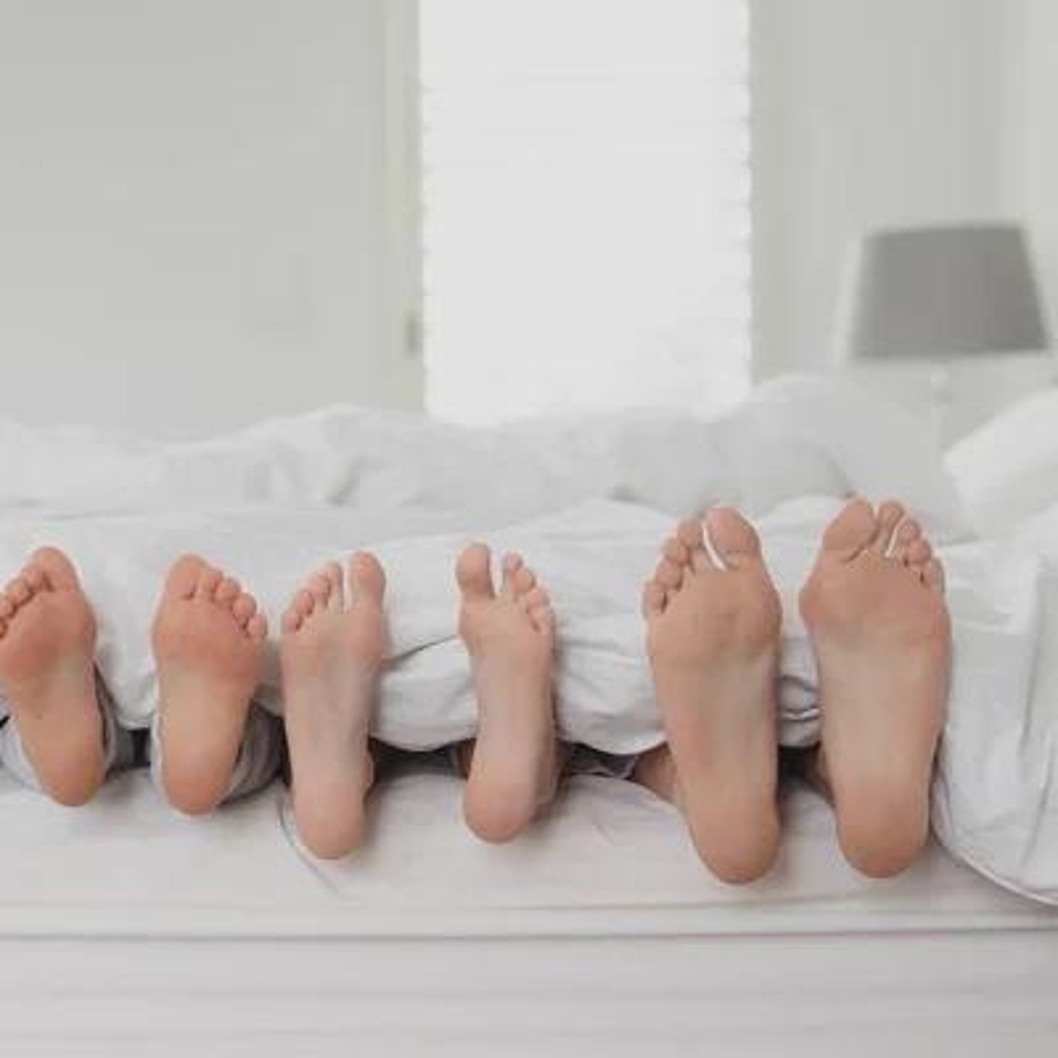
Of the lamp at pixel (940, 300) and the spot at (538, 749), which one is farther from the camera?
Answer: The lamp at pixel (940, 300)
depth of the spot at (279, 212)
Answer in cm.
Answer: Around 400.5 cm
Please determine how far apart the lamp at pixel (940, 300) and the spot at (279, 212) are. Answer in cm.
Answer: Around 100.3 cm
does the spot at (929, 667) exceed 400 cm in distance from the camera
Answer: No
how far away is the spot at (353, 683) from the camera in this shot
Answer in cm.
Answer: Around 195.8 cm
